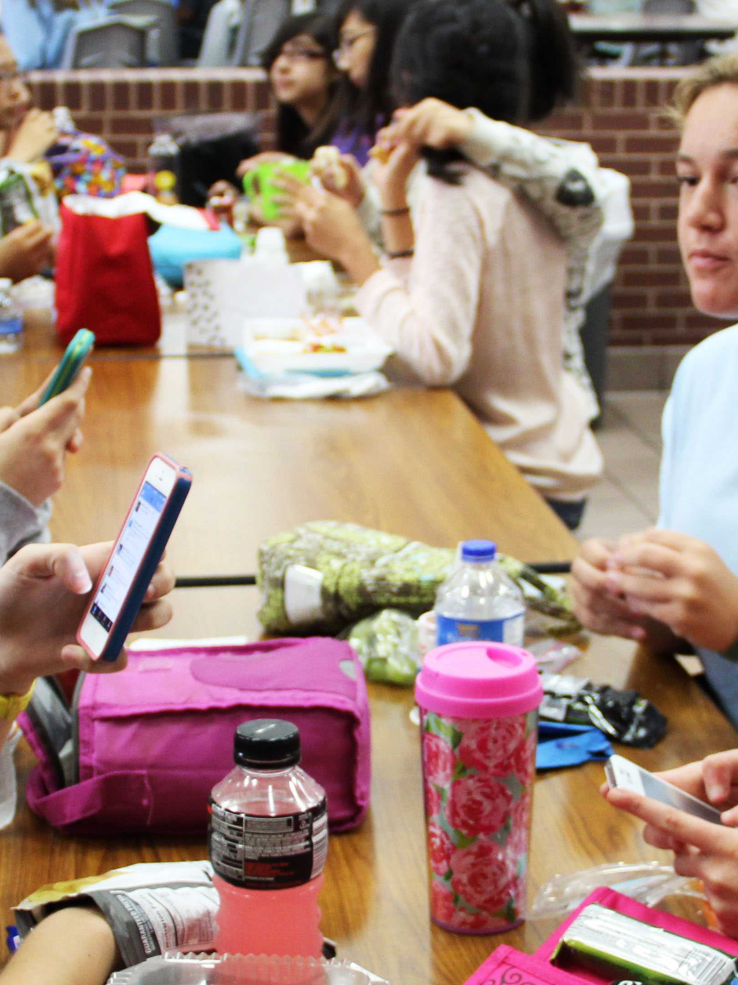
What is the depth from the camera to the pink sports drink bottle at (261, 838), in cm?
135.0
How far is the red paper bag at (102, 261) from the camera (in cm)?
371.7
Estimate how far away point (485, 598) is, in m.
1.808
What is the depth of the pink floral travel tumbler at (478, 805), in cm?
144.5
